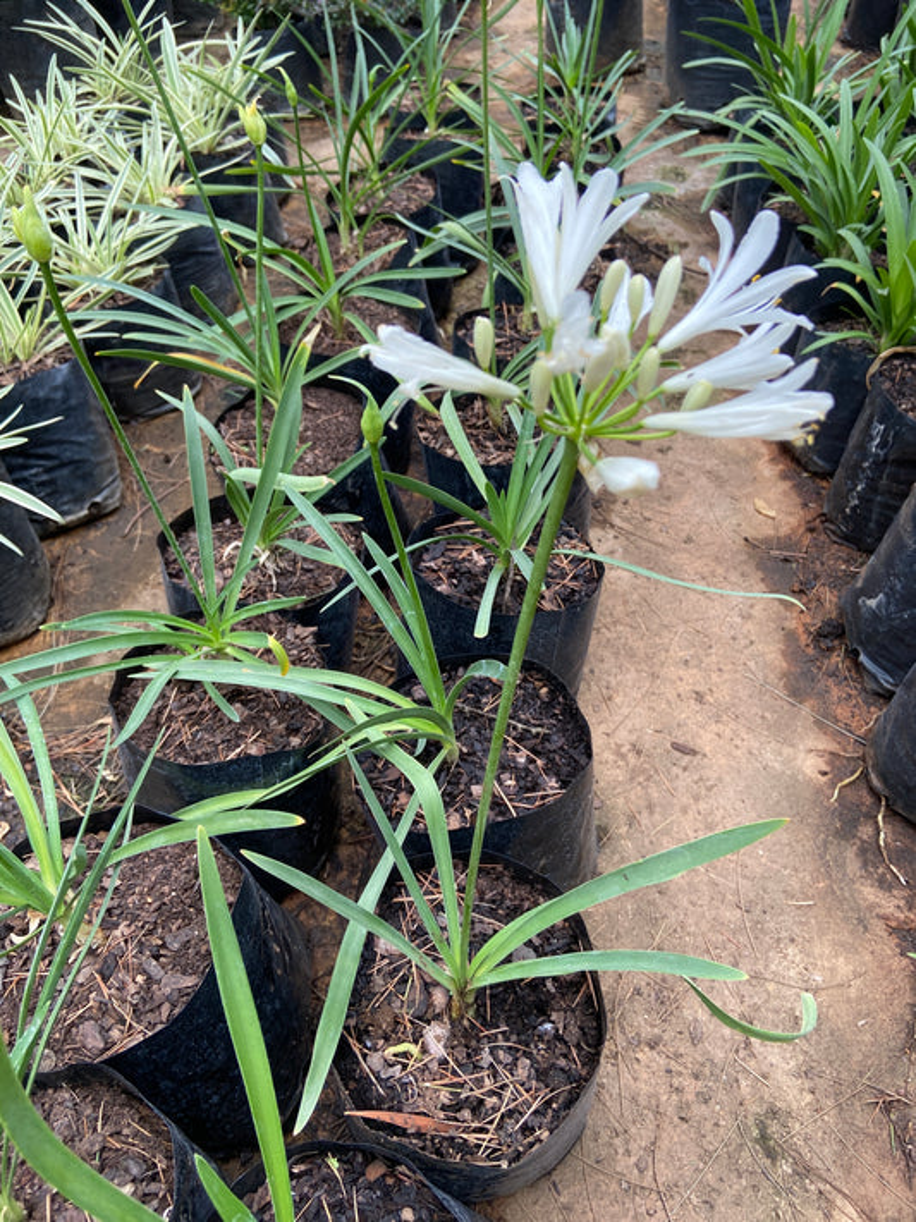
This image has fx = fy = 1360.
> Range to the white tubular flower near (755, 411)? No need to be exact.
The depth is 0.43 m.
